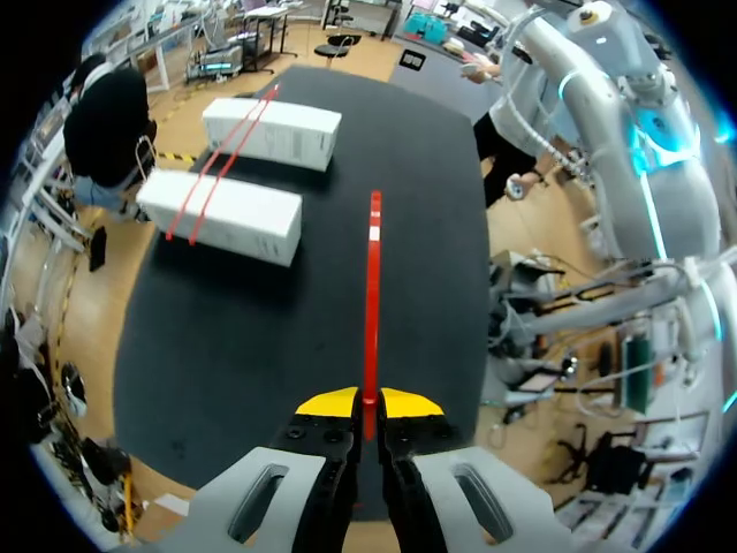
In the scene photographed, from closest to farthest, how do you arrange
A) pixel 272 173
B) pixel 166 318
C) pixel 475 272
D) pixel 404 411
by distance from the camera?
1. pixel 404 411
2. pixel 166 318
3. pixel 272 173
4. pixel 475 272

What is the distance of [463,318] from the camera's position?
441mm

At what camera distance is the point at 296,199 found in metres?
0.293

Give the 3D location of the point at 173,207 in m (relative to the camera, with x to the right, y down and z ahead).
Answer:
(-0.276, -0.107, 0.239)

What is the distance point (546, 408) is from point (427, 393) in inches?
68.10

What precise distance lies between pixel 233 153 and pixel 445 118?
653 mm

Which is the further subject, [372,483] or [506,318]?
[506,318]

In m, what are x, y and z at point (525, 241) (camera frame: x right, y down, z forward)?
(1.265, -0.367, 1.732)

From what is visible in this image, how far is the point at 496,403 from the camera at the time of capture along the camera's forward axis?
3.048ft

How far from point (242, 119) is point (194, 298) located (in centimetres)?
32.5

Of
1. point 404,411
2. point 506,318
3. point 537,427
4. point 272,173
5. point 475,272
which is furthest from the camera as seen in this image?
point 537,427

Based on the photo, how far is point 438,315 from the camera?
42.7 cm

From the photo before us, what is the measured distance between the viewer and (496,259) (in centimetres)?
122.4

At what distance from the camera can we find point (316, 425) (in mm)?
70

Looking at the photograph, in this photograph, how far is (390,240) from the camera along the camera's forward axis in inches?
17.48

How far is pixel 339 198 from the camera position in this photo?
0.440m

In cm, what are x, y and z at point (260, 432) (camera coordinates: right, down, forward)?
(-16.9, 22.1, 28.8)

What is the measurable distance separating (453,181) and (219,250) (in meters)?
0.539

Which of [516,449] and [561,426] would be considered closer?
[516,449]

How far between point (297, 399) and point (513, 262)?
119.3 centimetres

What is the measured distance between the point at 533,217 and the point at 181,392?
8.425 feet

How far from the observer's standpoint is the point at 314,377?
340 mm

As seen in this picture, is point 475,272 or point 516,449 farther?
point 516,449
